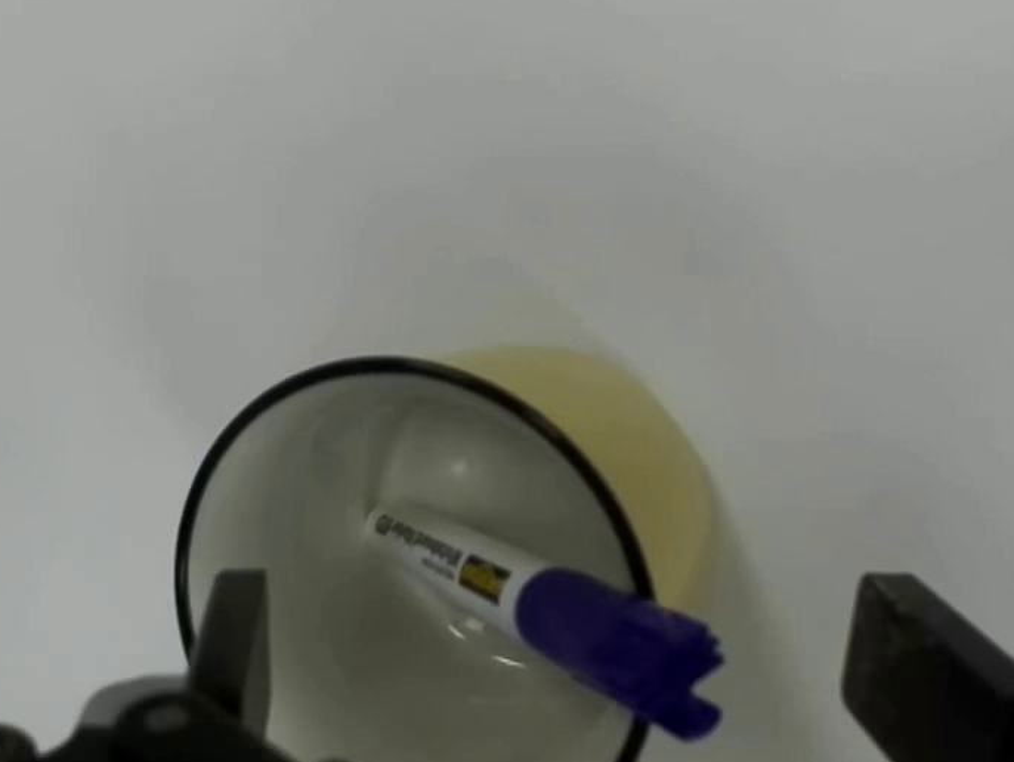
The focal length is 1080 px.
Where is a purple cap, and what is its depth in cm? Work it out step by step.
Location: (628, 644)
Endpoints: (600, 689), (651, 601)
Size in pixels = √((651 − 600)² + (689 − 601)²) = 102 px
True size ≈ 1.5 cm
Depth = focal length × true size ÷ size in pixels = 1080 × 1.5 ÷ 102 = 15.9 cm
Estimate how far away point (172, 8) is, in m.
0.288
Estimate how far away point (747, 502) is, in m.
0.249
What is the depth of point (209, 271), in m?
0.301
